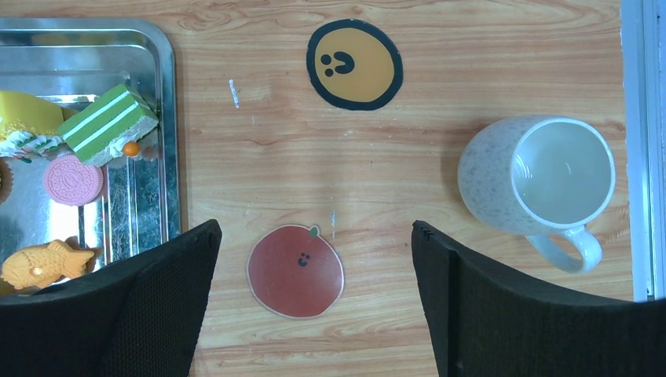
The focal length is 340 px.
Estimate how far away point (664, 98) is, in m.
0.351
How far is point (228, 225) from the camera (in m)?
0.300
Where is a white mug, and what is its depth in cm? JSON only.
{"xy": [537, 165], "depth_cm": 29.8}
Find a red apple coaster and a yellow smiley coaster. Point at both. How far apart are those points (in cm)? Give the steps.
Red apple coaster: at (294, 265), depth ≈ 30.3 cm
Yellow smiley coaster: at (354, 60), depth ≈ 30.9 cm
Gap across the image ≈ 19.3 cm
Depth gap = 30.9 - 30.3 = 0.6 cm
Total distance = √(gap across the image² + depth gap²) = √(19.3² + 0.6²) = 19.3 cm
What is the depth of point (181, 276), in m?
0.108
